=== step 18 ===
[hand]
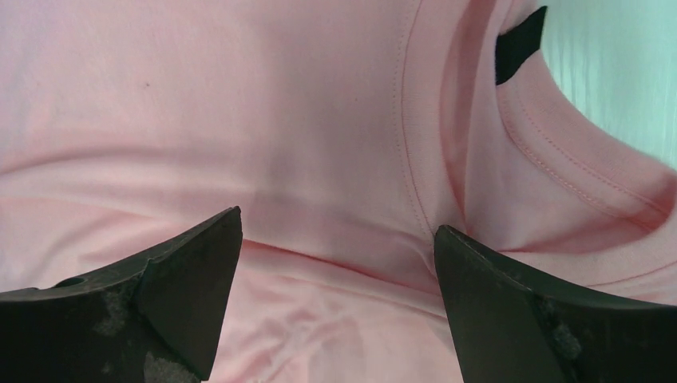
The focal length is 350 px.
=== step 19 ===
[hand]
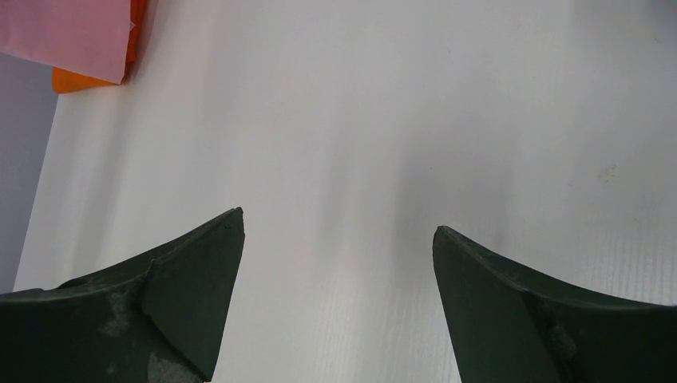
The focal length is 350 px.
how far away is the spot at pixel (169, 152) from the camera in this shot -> It's about 44.9 cm away.
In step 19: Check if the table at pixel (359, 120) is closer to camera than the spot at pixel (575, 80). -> No.
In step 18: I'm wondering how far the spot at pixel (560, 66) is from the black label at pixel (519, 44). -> They're about 1.6 cm apart.
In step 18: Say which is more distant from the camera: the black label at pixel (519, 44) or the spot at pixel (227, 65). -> The farther one is the spot at pixel (227, 65).
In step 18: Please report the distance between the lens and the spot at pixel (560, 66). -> I'd estimate 11.7 cm.
